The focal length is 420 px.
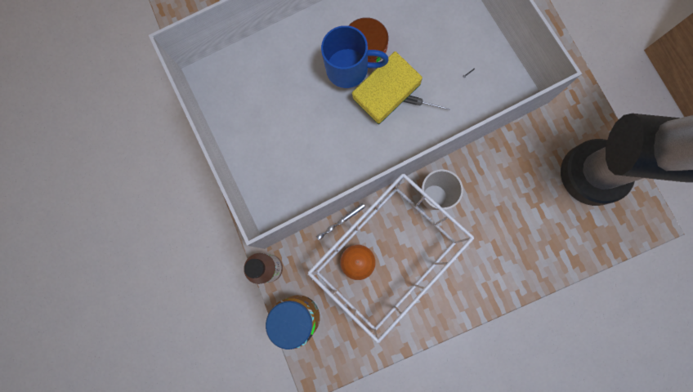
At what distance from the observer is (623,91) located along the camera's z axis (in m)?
1.725

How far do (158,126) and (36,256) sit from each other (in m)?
0.704

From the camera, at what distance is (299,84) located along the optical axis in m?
0.812

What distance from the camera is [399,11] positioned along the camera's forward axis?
0.832m

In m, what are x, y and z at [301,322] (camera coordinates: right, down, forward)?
(-0.069, 0.193, 0.636)

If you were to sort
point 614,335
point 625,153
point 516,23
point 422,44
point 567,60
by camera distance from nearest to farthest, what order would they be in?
point 625,153 < point 567,60 < point 516,23 < point 422,44 < point 614,335

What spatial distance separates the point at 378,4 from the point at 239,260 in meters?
1.148

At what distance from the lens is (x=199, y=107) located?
811mm

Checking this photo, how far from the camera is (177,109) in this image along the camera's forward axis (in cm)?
177.3

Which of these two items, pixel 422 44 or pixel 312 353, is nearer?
pixel 312 353

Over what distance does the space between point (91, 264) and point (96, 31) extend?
1.016 metres

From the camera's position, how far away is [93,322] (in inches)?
64.36

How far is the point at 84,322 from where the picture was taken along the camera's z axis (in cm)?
163.6

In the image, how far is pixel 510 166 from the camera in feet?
2.544

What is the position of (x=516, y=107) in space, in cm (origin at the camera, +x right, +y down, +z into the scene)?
(27.3, -14.2, 67.0)

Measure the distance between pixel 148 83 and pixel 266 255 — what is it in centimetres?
144.6

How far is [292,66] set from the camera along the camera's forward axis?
81.9cm

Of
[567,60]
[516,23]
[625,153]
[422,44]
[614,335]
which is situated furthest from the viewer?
[614,335]

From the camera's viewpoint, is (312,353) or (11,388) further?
(11,388)

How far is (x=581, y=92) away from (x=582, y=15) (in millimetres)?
1274

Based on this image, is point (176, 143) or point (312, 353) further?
point (176, 143)

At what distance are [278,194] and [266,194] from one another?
0.021 m

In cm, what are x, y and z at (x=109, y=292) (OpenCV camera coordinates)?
(-93.3, 38.2, 165.2)
